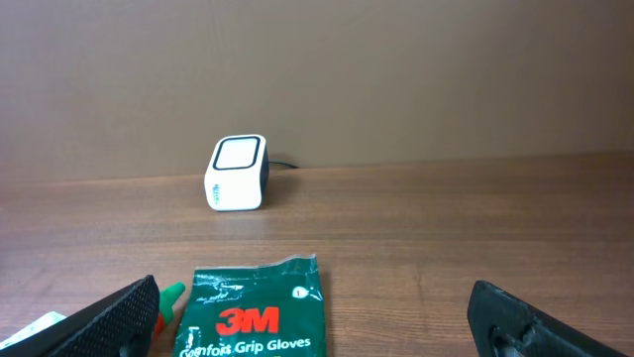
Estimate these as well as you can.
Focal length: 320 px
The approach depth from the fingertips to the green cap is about 18 cm.
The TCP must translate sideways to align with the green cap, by 15 cm to the left.
